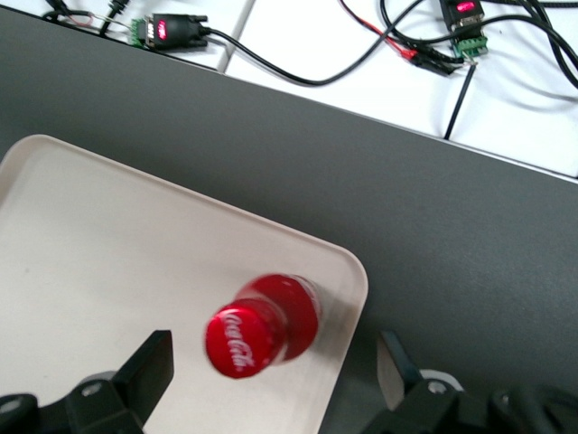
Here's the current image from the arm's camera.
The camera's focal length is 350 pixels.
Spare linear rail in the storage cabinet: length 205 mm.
Operator: Depth to the bottle seen at (262, 327), please.
Robot: 0.130 m
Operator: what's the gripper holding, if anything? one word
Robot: Nothing
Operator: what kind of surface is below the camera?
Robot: It's a dark grey surface with a pale tray on it.
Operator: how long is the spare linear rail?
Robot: 205 mm
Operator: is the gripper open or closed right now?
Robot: The gripper is open, with its two fingers wide apart.
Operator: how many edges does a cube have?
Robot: A cube has 12 edges.
